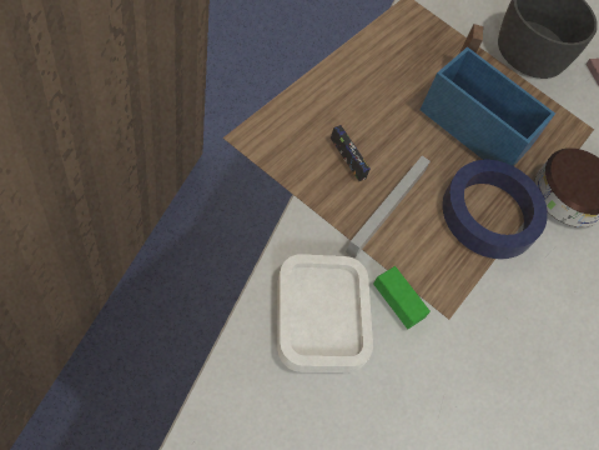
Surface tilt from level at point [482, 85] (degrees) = 90
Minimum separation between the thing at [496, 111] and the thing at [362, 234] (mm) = 66
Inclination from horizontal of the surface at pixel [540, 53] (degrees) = 86
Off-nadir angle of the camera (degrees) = 31
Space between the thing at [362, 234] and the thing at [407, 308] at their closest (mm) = 31
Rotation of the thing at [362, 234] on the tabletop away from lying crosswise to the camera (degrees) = 53
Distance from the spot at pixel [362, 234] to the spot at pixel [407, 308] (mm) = 81
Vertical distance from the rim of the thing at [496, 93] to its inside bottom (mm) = 57
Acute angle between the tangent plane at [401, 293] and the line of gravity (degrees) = 89
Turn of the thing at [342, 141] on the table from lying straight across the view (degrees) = 61
